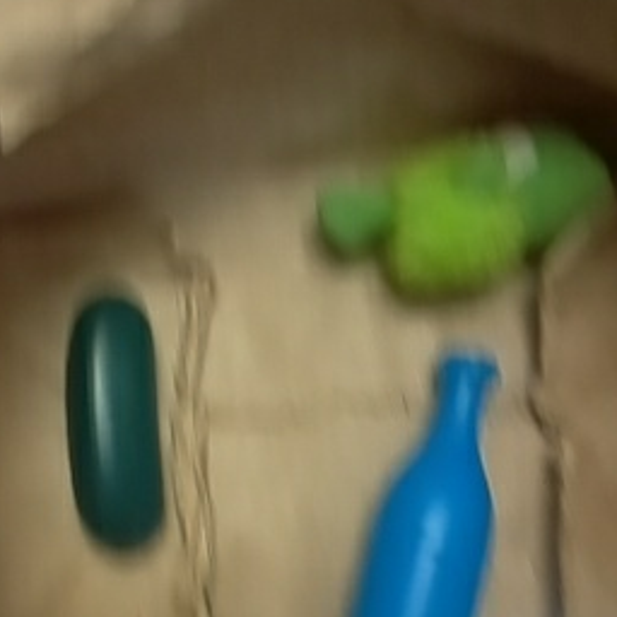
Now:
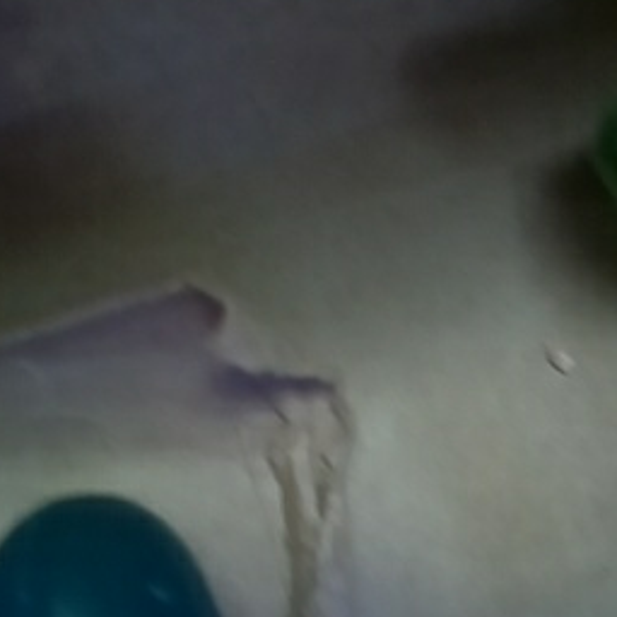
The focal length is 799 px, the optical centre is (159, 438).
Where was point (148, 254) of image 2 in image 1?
[157, 215]
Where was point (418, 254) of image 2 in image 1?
[259, 235]
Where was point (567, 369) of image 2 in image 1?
[305, 289]
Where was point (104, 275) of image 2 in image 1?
[139, 220]
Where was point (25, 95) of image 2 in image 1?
[123, 148]
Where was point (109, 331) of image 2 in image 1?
[137, 241]
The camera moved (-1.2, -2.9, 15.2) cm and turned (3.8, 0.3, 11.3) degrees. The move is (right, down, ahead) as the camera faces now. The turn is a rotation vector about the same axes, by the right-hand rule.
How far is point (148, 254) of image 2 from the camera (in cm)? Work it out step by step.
Match in image 1: (157, 215)
Lens distortion: small
Corrected for the turn = (157, 215) rotated by (-3.8, -0.3, -11.3) degrees = (115, 276)
Shift in x = 115 - 148 = -33 px
Pixels from centre = 115 - 159 = -44 px
Depth = (focal length * move right - pixels from centre * move ahead) / shift = (799 * (-1.2) - (-44) * 15.2) / (-33) = (-958.8 - (-668.8)) / (-33) = -290 / (-33) = 8.8 cm
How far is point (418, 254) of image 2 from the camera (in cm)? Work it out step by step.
Match in image 1: (259, 235)
Lens distortion: small
Corrected for the turn = (259, 235) rotated by (-3.8, -0.3, -11.3) degrees = (217, 275)
Shift in x = 217 - 418 = -201 px
Pixels from centre = 217 - 159 = 58 px
Depth = (focal length * move right - pixels from centre * move ahead) / shift = (799 * (-1.2) - 58 * 15.2) / (-201) = (-958.8 - 881.6) / (-201) = -1840.4 / (-201) = 9.2 cm
